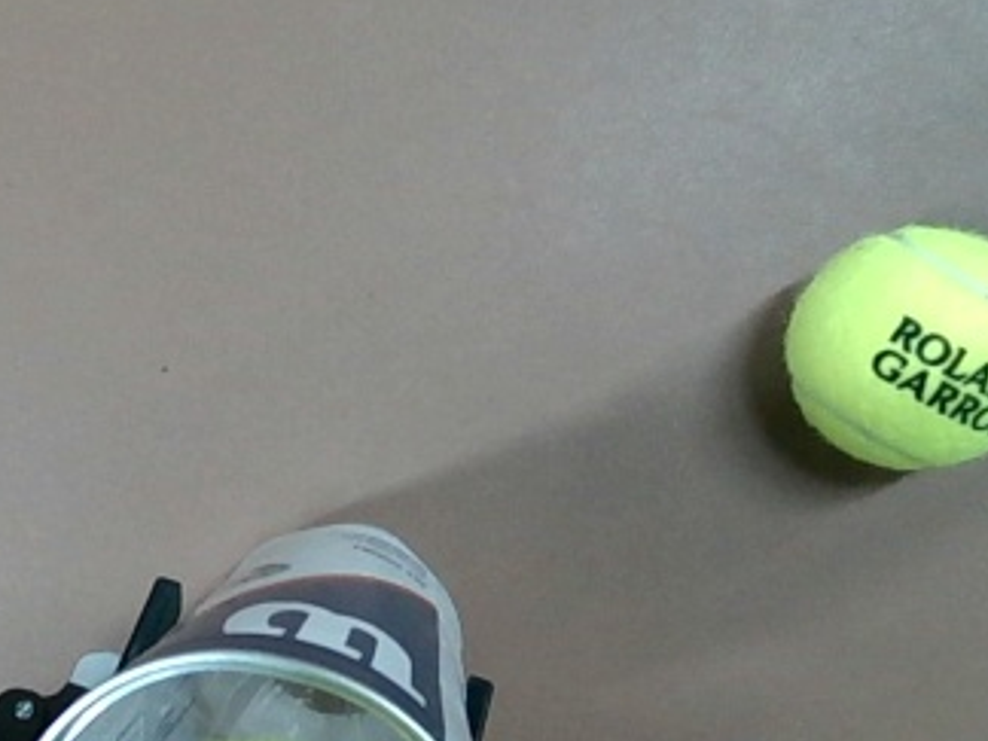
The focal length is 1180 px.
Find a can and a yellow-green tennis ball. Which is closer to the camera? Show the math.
Can: pixel (321, 647), depth ≈ 18.5 cm
Yellow-green tennis ball: pixel (919, 336), depth ≈ 30.6 cm
Compare the depths: 18.5 < 30.6
Closer: can
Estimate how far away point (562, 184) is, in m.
0.37
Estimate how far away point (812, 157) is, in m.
0.36
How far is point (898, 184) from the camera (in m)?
0.36
